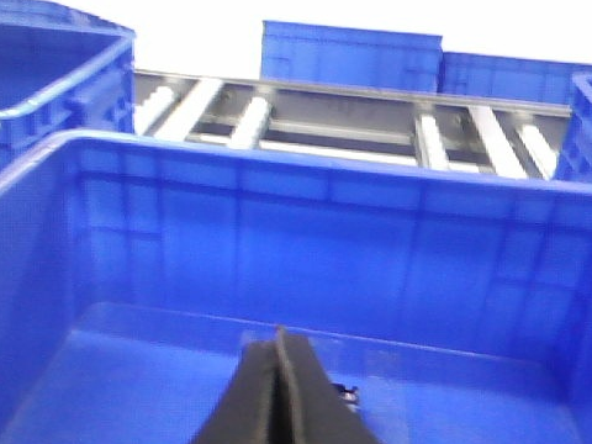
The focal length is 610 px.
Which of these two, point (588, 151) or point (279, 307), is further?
point (588, 151)

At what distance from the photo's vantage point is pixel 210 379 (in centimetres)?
47.1

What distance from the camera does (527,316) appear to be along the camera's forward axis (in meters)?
0.496

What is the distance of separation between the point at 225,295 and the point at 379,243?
13.9 centimetres

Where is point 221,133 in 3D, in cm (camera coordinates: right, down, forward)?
(-13.8, -16.3, 111.4)

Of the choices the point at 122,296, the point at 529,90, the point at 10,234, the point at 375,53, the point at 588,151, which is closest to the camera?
the point at 10,234

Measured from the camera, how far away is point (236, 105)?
3.701 ft

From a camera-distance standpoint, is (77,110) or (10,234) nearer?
(10,234)

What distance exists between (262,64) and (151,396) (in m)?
1.120

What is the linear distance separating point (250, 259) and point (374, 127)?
702 millimetres

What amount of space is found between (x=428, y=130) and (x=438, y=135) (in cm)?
2.0

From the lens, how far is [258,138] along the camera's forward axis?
3.297 feet

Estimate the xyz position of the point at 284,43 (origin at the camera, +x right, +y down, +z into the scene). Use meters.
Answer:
(-0.028, -0.420, 1.433)

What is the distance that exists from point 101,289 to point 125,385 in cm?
10.2

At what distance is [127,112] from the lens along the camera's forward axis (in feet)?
2.426

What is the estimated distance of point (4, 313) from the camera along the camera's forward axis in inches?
15.56

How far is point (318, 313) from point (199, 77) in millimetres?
721

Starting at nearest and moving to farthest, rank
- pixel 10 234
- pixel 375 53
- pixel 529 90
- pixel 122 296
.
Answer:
pixel 10 234 → pixel 122 296 → pixel 375 53 → pixel 529 90

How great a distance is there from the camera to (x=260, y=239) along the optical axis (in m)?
0.486

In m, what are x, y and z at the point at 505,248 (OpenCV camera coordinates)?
(0.157, 0.020, 0.469)

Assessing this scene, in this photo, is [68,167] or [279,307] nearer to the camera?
[68,167]

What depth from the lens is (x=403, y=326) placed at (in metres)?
0.512

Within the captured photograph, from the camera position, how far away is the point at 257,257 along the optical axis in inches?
19.46
